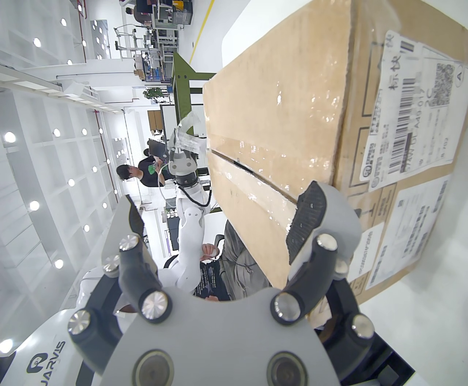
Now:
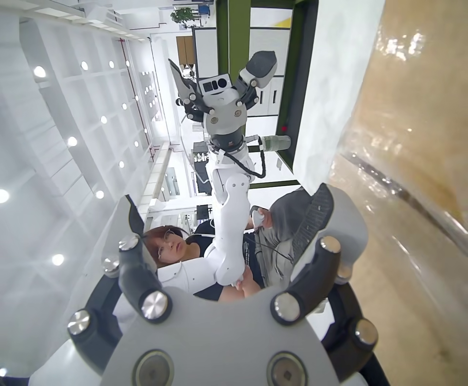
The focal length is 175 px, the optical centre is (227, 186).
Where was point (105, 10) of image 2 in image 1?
[81, 86]
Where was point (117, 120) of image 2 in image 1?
[85, 183]
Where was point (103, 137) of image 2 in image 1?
[68, 200]
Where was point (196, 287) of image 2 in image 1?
hidden
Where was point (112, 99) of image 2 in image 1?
[82, 163]
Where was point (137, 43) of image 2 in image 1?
[111, 114]
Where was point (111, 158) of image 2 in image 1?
[75, 222]
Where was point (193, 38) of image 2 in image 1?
[161, 112]
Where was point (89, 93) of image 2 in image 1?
[58, 158]
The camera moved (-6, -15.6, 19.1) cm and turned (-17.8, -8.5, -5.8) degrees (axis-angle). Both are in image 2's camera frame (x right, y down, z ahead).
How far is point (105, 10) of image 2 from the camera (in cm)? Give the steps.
Match in image 1: (81, 86)
Lens distortion: too large to triangulate
Depth ≈ 372.2 cm
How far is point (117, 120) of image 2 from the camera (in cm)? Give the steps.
Match in image 1: (85, 183)
Lens distortion: small
Without the rotation = (85, 183) rotated by (17.8, 8.5, 5.8) degrees = (120, 117)
Parallax in x = 120 - 117 = 3 px, too small to triangulate
Depth ≈ 536.6 cm
